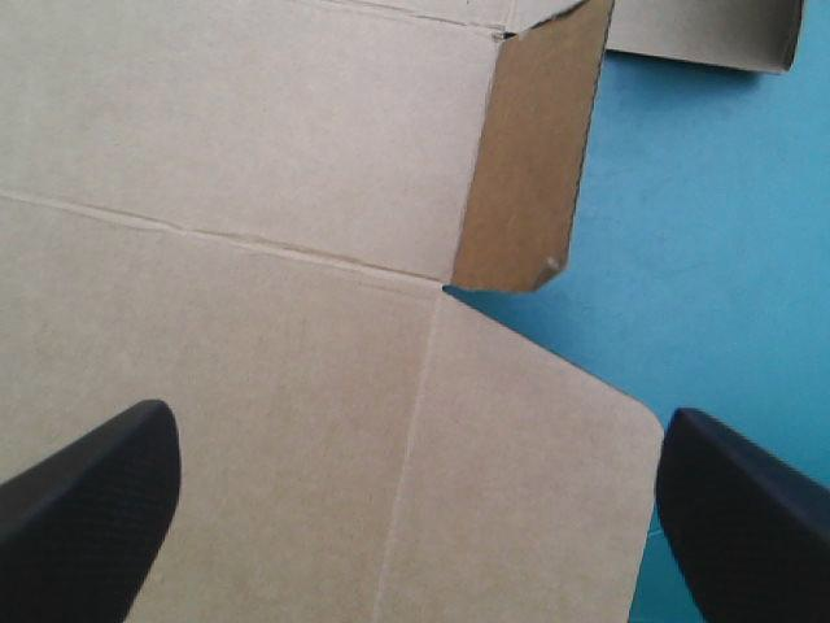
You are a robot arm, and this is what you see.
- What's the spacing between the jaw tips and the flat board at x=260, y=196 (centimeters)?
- 17cm
